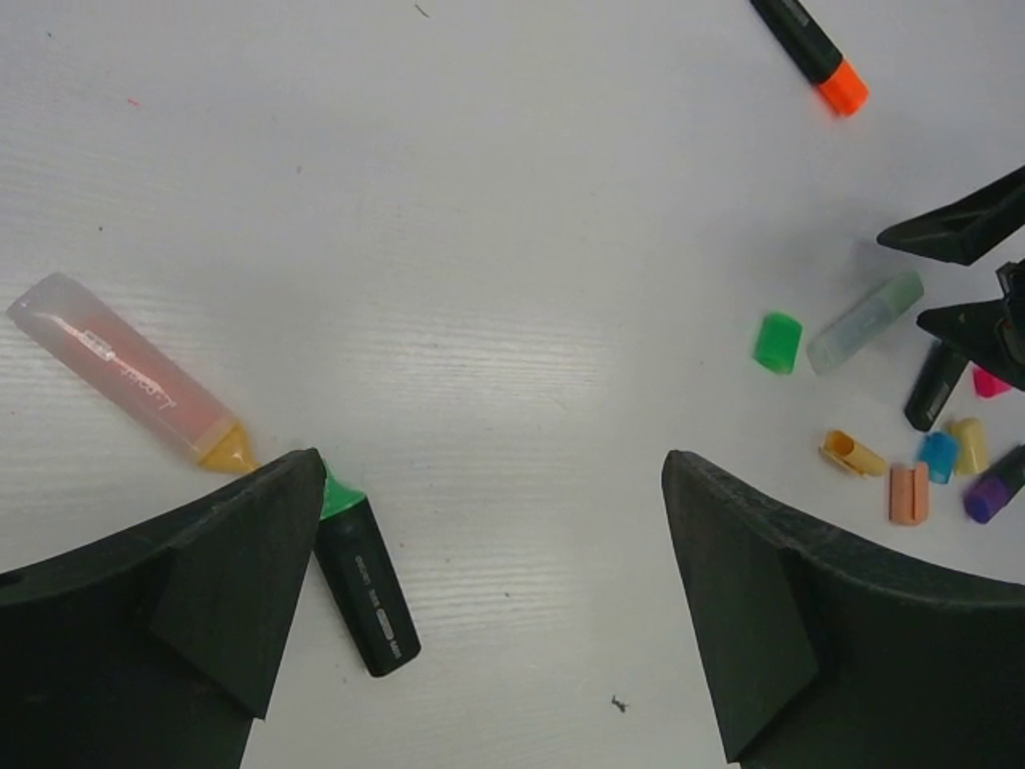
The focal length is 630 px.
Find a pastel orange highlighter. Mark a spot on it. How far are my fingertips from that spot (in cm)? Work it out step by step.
Where the fingertips would meet: at (492, 462), depth: about 14.9 cm
Pastel orange highlighter: at (58, 311), depth: about 21.5 cm
Ahead = object depth - fingertip depth = 21.5 - 14.9 = 6.6 cm
Right of the fingertips: about -15.3 cm
Down from the fingertips: about -4.5 cm
Total distance = sqrt(ahead^2 + right^2 + down^2) = sqrt(6.6^2 + (-15.3)^2 + (-4.5)^2) = 17.3 cm
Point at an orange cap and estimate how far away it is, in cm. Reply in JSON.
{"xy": [844, 92], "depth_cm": 41.1}
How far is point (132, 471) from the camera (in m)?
0.23
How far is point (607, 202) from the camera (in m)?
0.33
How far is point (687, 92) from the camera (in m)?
0.36
